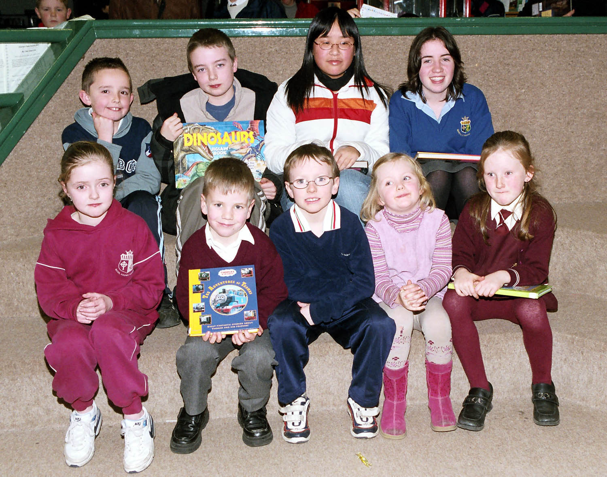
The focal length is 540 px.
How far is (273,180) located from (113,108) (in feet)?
2.84

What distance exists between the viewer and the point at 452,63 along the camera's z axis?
278cm

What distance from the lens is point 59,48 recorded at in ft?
9.46

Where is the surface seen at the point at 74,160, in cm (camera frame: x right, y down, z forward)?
(-90, -30, 209)

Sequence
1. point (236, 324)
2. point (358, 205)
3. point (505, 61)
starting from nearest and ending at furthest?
point (236, 324), point (358, 205), point (505, 61)

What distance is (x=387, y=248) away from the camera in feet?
7.55

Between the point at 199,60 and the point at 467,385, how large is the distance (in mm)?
1994

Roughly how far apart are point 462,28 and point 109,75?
1.99m

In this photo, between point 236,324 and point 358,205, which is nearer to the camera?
point 236,324

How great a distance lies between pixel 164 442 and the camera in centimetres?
212

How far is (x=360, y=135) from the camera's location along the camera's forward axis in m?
2.80

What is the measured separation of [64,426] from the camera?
224cm

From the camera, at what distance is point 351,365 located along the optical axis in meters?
2.28

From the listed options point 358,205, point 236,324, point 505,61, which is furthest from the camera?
point 505,61

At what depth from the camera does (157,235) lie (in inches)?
98.1

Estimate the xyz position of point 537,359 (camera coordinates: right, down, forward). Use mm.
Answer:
(974, 503, 2230)

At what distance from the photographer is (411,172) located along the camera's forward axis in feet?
7.53

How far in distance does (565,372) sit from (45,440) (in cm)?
220

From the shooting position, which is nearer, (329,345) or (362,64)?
(329,345)

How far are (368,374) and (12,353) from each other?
1.50 m

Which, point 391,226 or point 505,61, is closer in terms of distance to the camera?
point 391,226

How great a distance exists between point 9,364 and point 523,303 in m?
2.15

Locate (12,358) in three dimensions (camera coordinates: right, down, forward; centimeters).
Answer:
(-121, 50, 222)
